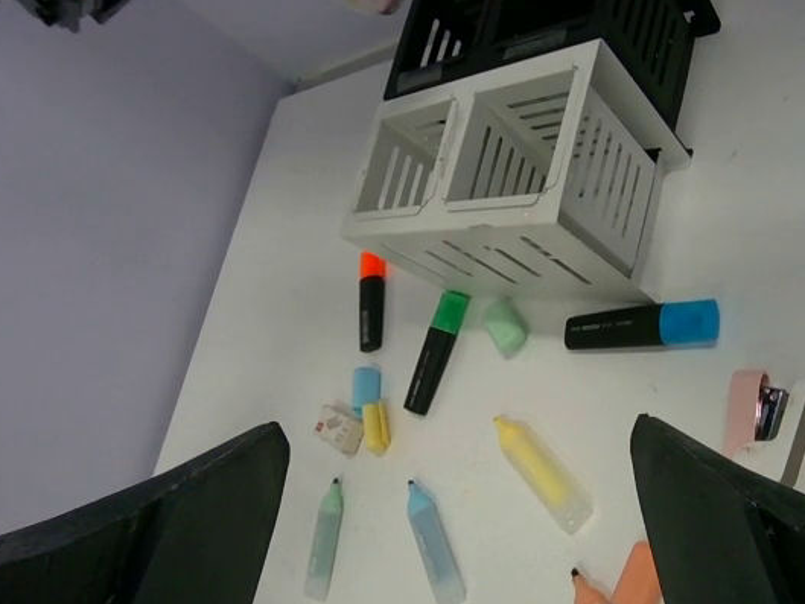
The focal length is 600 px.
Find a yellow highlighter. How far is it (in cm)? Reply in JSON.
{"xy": [545, 475], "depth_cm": 40.1}
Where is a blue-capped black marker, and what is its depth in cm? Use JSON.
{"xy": [680, 323], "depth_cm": 36.7}
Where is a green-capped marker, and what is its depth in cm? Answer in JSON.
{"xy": [448, 320], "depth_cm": 49.9}
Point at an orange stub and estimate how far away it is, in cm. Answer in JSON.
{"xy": [636, 594], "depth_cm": 33.7}
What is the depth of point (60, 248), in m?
0.72
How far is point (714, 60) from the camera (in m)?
0.42
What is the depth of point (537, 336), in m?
0.45
